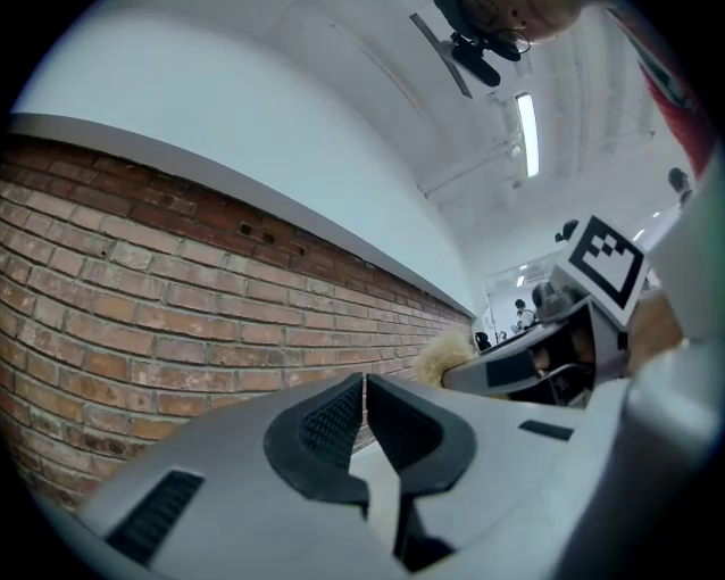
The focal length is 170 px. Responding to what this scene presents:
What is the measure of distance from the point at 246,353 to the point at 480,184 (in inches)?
127.15

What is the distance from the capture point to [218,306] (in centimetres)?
34.4

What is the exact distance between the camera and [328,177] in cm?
57.9

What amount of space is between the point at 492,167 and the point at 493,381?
300.0 centimetres

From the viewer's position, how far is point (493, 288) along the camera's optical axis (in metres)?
3.603

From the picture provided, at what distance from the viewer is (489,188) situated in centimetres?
212.0

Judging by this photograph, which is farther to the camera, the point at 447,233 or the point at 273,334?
the point at 447,233

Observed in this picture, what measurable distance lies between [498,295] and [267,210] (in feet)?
15.469

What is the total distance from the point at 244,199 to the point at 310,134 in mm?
464

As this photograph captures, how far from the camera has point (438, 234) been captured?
1754 millimetres

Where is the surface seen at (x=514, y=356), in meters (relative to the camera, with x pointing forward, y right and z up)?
(0.088, 0.101, -0.044)

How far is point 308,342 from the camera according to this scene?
49.7cm

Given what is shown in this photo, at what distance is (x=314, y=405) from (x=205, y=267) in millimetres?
471

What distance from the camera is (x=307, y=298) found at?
21.29 inches

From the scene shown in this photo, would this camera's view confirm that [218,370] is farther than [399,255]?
No

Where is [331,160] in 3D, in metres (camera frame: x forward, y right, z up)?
(0.629, -0.134, 0.554)

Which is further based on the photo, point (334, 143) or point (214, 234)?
point (334, 143)

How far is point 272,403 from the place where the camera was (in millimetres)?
63

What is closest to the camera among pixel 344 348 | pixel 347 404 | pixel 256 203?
pixel 347 404

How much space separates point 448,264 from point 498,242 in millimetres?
1994

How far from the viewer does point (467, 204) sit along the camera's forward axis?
2465 millimetres

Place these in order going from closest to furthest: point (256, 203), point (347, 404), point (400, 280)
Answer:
1. point (347, 404)
2. point (256, 203)
3. point (400, 280)

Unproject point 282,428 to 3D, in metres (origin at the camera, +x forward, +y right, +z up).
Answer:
(0.048, -0.028, -0.049)
